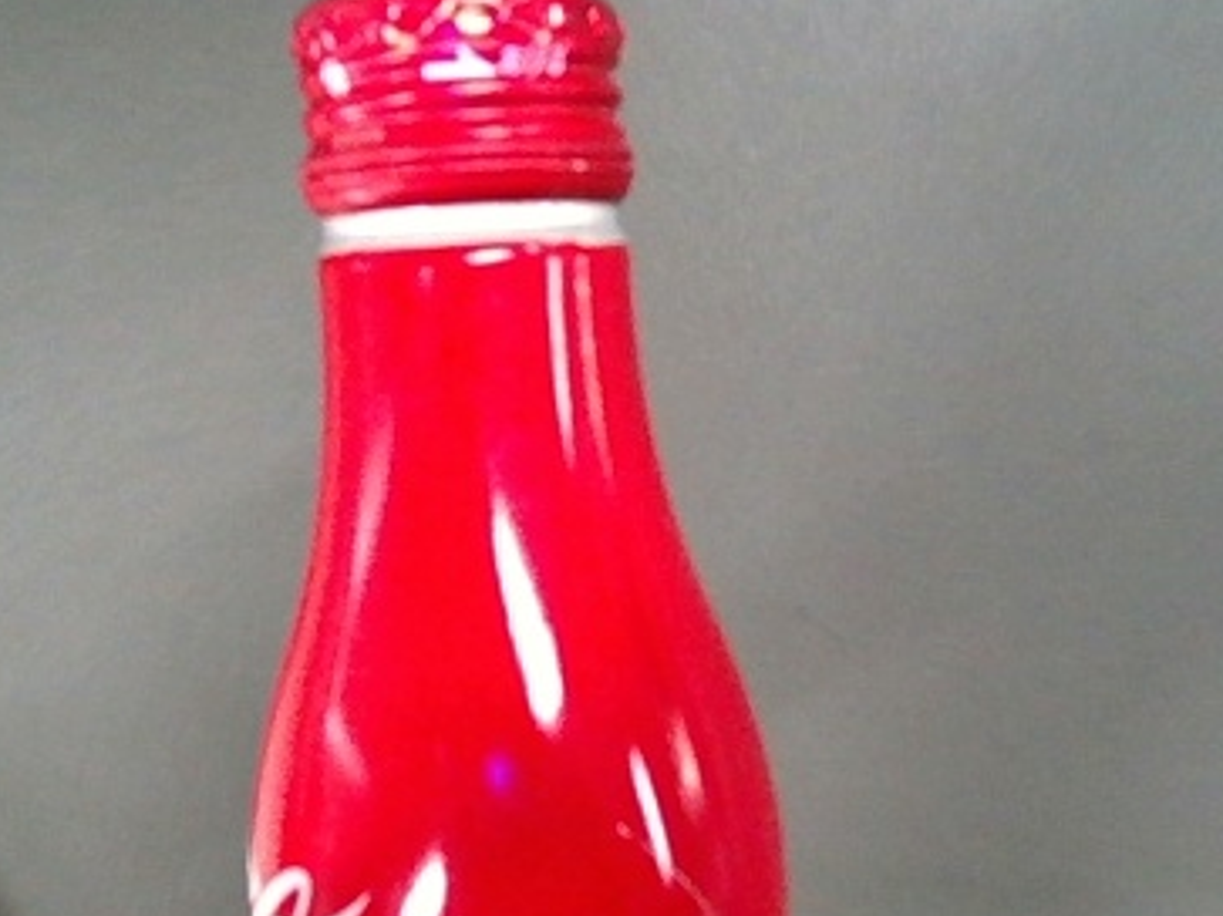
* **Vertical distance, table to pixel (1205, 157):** 0 millimeters
